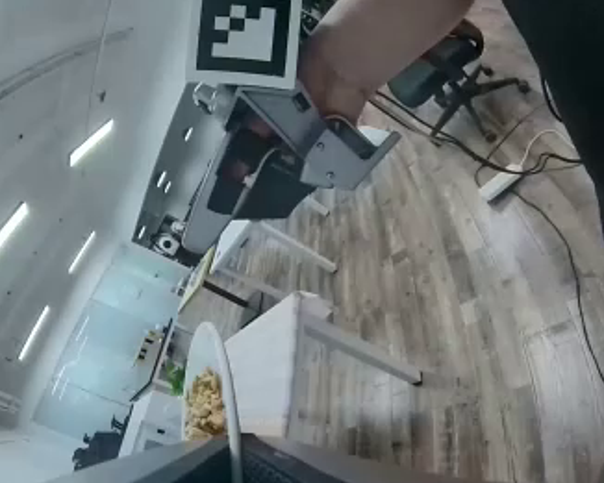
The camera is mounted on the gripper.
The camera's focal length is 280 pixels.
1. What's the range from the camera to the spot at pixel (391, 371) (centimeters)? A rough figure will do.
~103 cm.
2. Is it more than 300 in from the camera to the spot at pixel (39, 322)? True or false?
False.
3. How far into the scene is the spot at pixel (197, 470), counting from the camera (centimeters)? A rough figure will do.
~6 cm.
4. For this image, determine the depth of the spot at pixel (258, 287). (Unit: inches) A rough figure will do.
~88 in.
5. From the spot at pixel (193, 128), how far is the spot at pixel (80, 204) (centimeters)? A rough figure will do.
~278 cm.
